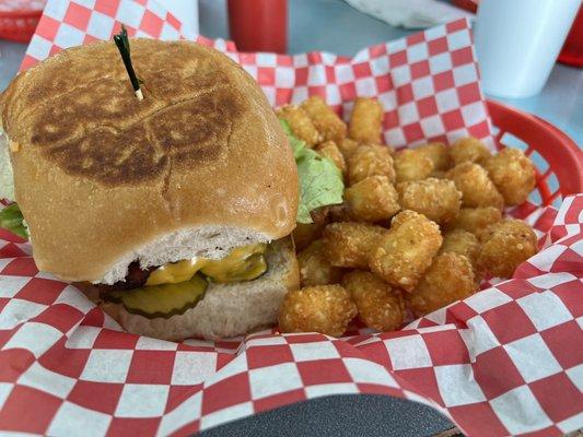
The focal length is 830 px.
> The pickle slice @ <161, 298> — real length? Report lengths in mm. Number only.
41
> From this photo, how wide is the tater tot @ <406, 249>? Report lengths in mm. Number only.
24
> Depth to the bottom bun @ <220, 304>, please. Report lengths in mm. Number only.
362
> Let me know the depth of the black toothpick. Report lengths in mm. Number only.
327
